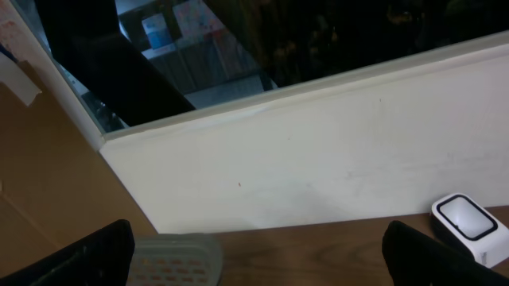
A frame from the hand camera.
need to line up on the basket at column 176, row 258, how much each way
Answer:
left: 0.126 m / down: 0.269 m
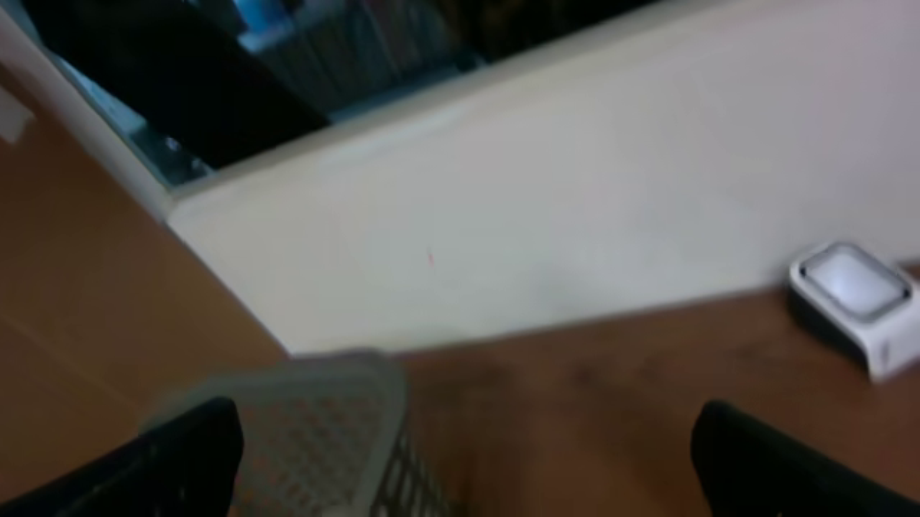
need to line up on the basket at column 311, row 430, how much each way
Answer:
left: 0.146 m / down: 0.272 m
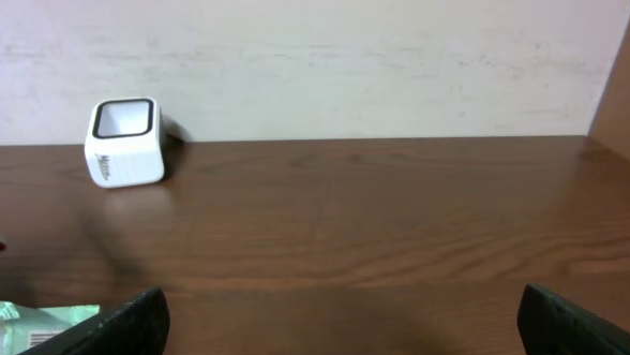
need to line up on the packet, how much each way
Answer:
left: 0.217 m / down: 0.123 m
